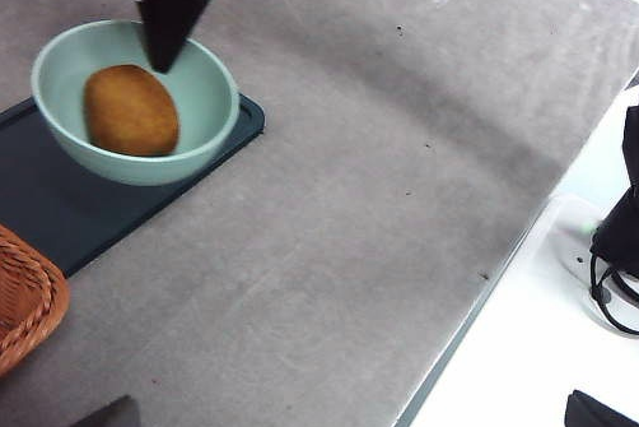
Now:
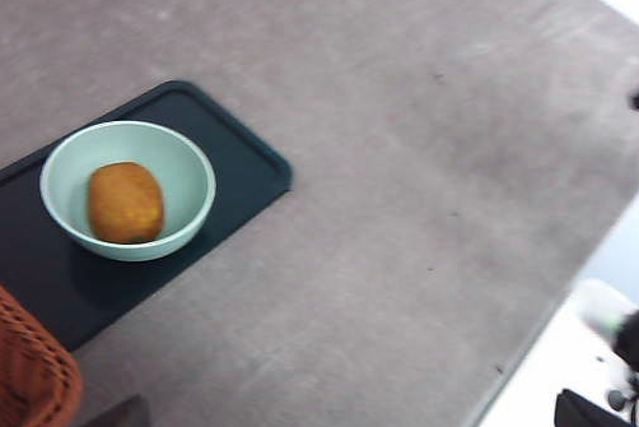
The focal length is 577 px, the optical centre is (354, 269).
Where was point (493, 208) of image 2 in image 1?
[464, 138]
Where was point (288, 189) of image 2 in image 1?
[261, 131]
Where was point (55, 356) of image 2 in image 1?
[40, 265]
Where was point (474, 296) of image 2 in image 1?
[453, 215]
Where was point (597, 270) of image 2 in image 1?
[569, 186]
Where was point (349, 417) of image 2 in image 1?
[341, 327]
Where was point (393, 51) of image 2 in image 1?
[353, 9]
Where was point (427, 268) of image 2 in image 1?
[405, 193]
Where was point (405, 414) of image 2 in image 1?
[397, 321]
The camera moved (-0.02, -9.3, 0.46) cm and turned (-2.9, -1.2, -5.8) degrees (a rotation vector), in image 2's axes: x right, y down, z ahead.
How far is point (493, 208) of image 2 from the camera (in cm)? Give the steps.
Match in image 1: (464, 138)
Lens distortion: small
Corrected for the turn = (464, 138) rotated by (2.9, 1.2, 5.8) degrees = (492, 119)
Disparity in y = 119 − 208 = -89 px
Pixels from centre = 119 − 269 = -150 px
Depth = (focal length × move down − pixels from centre × move ahead) / disparity = (577 × (-9.3) − (-150) × 0.46) / (-89) = (-5366.1 − (-69)) / (-89) = -5297.1 / (-89) = 59.5 cm
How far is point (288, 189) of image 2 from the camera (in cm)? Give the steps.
Match in image 1: (261, 131)
Lens distortion: small
Corrected for the turn = (261, 131) rotated by (2.9, 1.2, 5.8) degrees = (288, 92)
Disparity in y = 92 − 189 = -97 px
Pixels from centre = 92 − 269 = -177 px
Depth = (focal length × move down − pixels from centre × move ahead) / disparity = (577 × (-9.3) − (-177) × 0.46) / (-97) = (-5366.1 − (-81.42)) / (-97) = -5284.68 / (-97) = 54.5 cm
